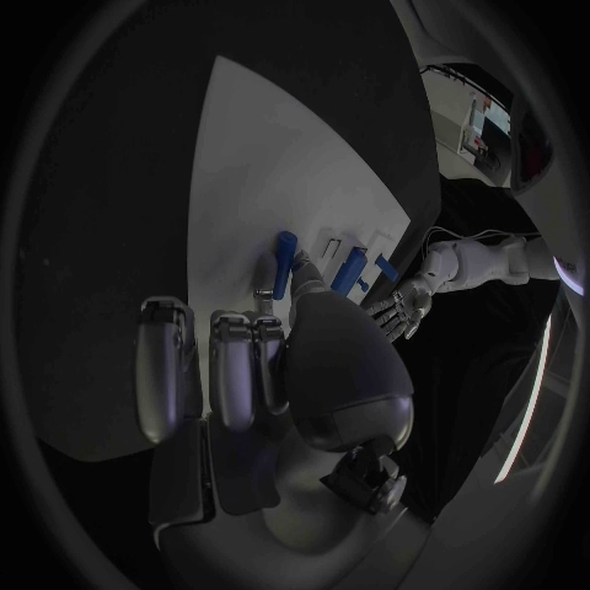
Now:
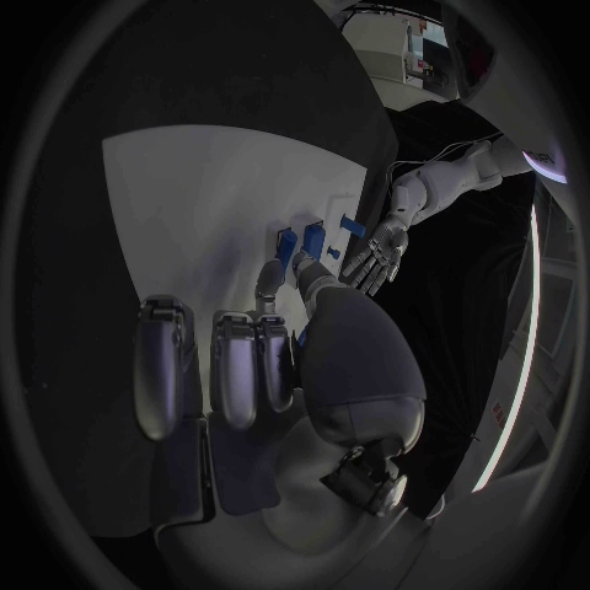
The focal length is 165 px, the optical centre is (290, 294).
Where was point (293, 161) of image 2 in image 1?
[358, 181]
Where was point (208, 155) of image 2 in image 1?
[297, 132]
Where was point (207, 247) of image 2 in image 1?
[265, 217]
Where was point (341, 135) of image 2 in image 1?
[400, 178]
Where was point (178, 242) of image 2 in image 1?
[242, 196]
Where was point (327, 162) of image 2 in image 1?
[383, 197]
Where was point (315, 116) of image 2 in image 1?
[386, 150]
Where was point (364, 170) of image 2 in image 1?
[408, 220]
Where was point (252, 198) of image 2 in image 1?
[318, 195]
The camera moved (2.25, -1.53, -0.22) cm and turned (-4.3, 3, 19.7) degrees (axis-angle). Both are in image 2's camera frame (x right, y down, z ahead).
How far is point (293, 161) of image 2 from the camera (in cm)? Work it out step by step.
Match in image 1: (358, 181)
Lens distortion: too large to triangulate
Depth by eye ≈ 14.1 cm
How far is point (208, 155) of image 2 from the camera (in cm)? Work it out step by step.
Match in image 1: (297, 132)
Lens distortion: too large to triangulate
Depth by eye ≈ 8.3 cm
